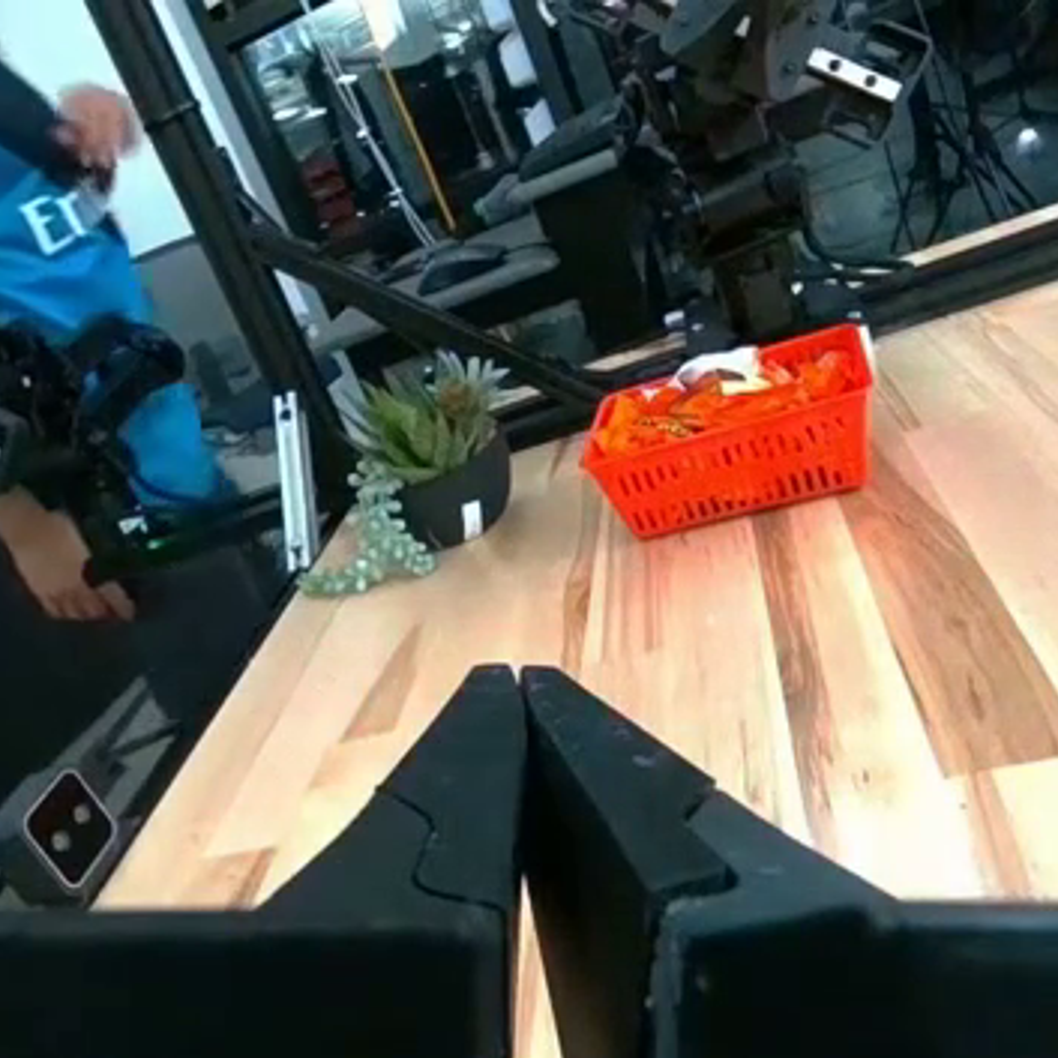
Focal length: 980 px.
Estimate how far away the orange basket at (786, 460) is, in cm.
48.7
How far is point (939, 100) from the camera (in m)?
3.29
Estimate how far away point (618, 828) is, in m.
0.07
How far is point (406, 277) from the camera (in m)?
1.53
